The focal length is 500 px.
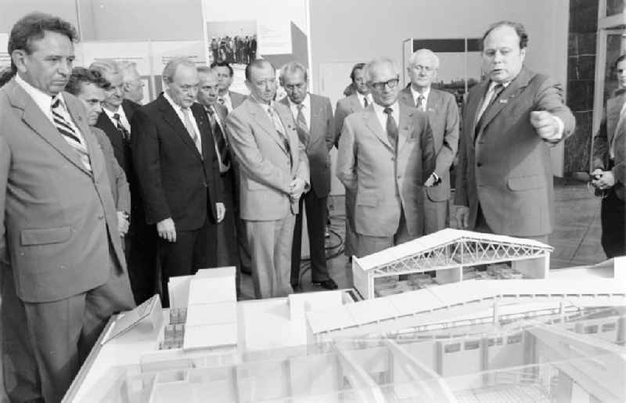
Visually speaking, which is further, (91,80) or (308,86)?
(308,86)

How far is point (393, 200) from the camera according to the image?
108 inches

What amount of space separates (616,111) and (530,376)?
2.48 metres

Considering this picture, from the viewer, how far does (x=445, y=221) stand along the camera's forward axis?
11.9 feet

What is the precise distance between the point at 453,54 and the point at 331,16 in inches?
81.0

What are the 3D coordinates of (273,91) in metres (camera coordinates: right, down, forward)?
(-0.24, -0.67, 3.04)

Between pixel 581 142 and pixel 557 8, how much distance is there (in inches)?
84.1

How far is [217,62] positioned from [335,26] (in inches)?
148

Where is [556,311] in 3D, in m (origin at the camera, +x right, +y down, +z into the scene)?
(0.77, 0.35, 1.57)

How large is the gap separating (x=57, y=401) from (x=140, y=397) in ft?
3.30

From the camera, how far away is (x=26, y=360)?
2215 millimetres

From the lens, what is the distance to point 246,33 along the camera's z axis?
14.4 ft

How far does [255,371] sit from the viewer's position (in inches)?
43.3

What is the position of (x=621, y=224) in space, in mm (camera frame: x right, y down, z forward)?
(1810, 138, 2928)

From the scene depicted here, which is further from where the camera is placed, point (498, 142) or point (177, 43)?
point (177, 43)

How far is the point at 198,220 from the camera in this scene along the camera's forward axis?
9.56ft

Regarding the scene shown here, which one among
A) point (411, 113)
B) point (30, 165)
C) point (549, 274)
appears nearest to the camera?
point (30, 165)

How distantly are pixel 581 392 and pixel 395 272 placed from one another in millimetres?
890

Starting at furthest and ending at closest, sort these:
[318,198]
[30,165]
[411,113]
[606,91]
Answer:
1. [606,91]
2. [318,198]
3. [411,113]
4. [30,165]

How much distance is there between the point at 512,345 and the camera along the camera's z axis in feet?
4.10

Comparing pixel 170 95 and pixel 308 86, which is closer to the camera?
pixel 170 95

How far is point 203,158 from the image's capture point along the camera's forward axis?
2.93m

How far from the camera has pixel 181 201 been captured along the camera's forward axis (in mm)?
2852
